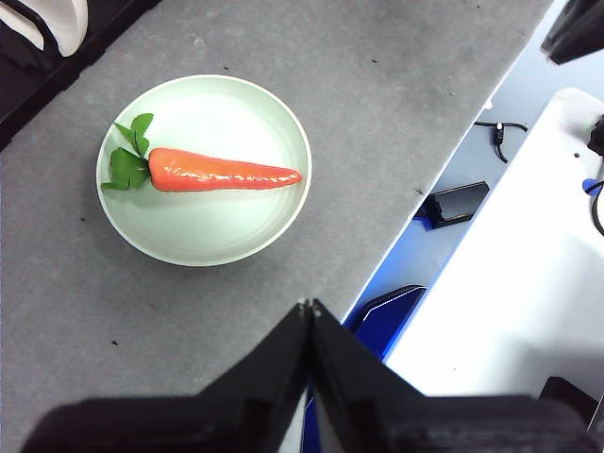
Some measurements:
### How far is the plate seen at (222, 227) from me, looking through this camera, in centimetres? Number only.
41.4

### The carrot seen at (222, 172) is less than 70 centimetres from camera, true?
Yes.

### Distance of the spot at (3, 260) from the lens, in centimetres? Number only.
39.5

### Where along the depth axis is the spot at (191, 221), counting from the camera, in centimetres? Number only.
41.5

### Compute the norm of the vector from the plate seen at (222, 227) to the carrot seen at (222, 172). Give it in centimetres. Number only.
5.3

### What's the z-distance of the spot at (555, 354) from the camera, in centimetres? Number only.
39.2

